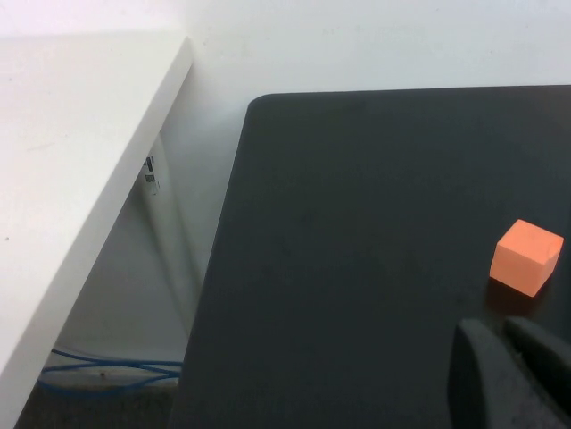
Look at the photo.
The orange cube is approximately 43 millimetres in width.
